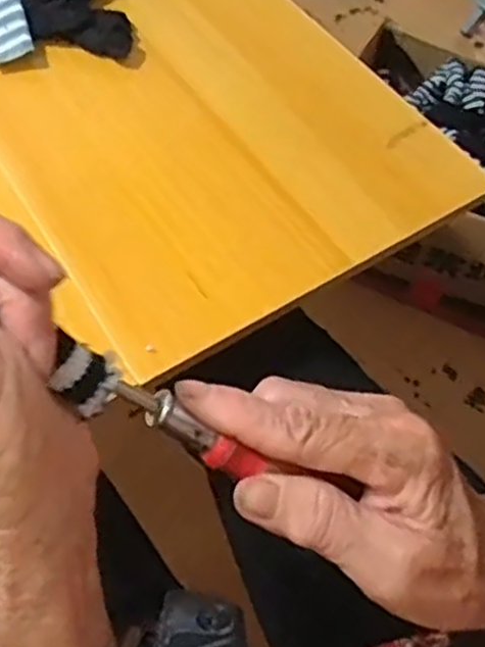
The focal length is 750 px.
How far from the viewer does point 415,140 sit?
0.559 m

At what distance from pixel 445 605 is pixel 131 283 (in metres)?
0.251

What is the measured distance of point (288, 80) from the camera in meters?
0.573

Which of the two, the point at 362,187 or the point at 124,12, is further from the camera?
the point at 124,12

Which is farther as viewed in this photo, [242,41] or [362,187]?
[242,41]

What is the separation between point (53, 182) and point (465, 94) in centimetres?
77.1

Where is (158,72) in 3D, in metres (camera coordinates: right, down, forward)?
(-0.066, -0.198, 0.566)

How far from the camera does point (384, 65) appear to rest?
114.6cm

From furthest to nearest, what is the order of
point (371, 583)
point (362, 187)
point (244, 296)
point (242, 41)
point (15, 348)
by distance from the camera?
point (242, 41)
point (362, 187)
point (244, 296)
point (371, 583)
point (15, 348)

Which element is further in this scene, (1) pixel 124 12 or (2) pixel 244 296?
(1) pixel 124 12

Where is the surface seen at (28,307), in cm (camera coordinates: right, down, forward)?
(-6.7, -0.6, 23.1)

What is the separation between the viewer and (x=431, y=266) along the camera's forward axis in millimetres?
994

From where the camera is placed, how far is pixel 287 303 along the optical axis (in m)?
0.471

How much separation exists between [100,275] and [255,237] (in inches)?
4.18

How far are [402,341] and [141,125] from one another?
61.9cm

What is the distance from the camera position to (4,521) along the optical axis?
221 millimetres

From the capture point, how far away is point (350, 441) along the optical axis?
0.283 m

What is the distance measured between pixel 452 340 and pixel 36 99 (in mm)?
716

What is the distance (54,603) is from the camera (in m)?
0.240

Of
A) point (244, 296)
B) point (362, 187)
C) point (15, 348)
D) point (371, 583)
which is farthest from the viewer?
point (362, 187)

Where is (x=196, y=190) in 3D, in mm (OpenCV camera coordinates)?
(-32, -93, 506)

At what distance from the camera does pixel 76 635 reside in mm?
248

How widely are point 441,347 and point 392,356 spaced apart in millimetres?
68
